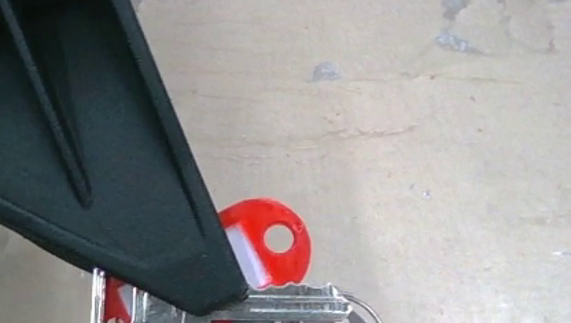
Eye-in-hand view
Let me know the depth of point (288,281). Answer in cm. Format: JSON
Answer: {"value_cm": 12}
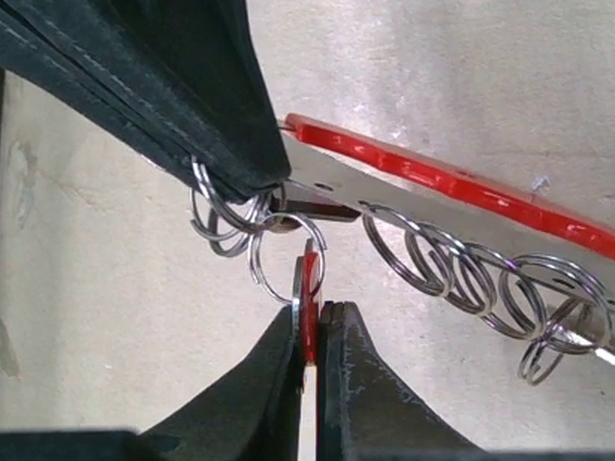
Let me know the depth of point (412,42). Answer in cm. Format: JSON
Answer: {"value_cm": 22}
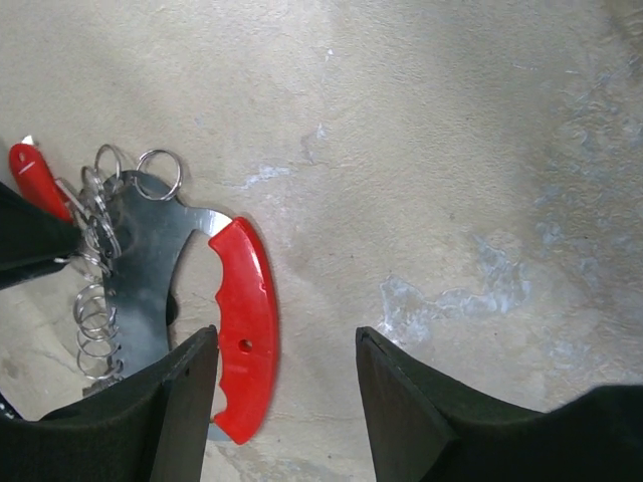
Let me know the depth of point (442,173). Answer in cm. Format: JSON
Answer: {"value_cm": 16}
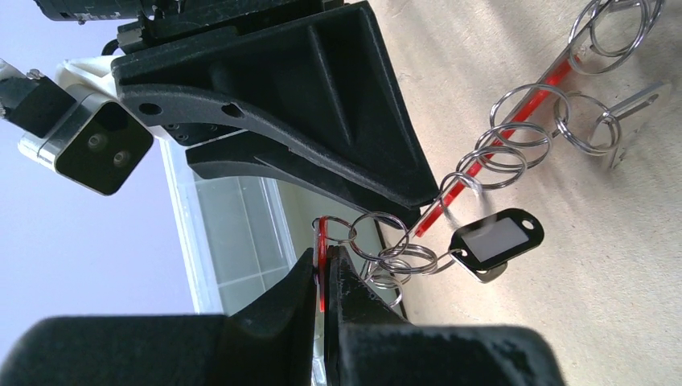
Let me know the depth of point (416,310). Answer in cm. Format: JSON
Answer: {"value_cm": 37}
